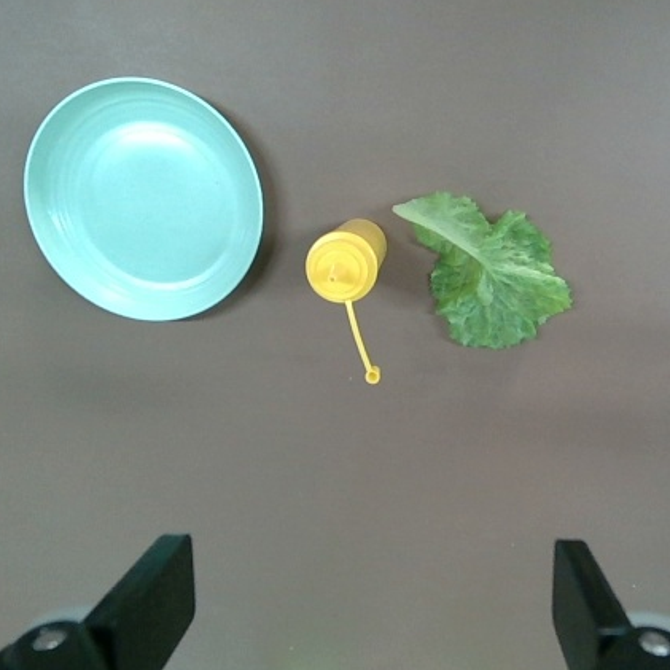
From the camera's view, which side of the lettuce leaf at pixel (495,285) should you push, left or right, to slide it toward the yellow bottle at pixel (346,255)?
=> right
After a 180-degree roll of the camera about its lens axis, is the lettuce leaf at pixel (495,285) pictured to the right or left of the yellow bottle at pixel (346,255)?
=> left
Pushing the mint-green plate at pixel (145,198) rightward: does that bring it nearer the image centre?
=> yes
To put the mint-green plate at pixel (145,198) at the image centre by turning the camera, should the camera turn right or left?
=> left
